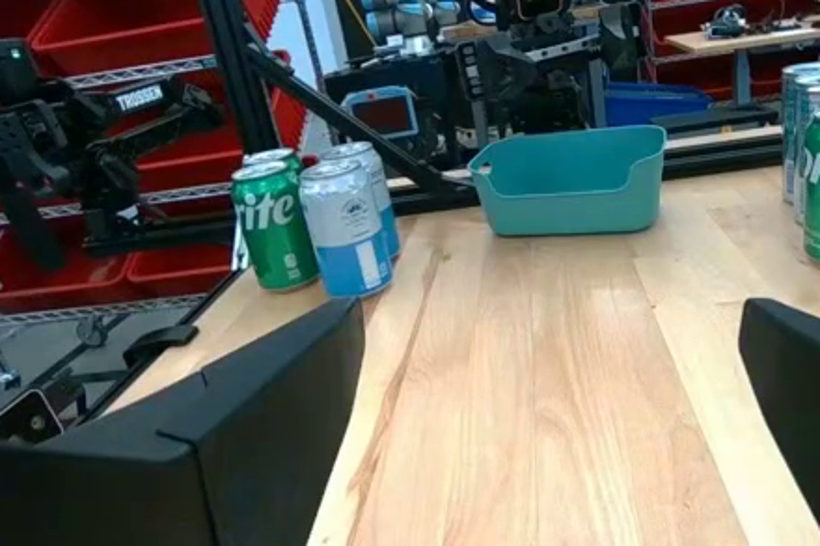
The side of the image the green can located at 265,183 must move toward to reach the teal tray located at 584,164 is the right.
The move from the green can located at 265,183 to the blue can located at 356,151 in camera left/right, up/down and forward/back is 3.2 in right, 1.3 in up and 0.9 in forward.
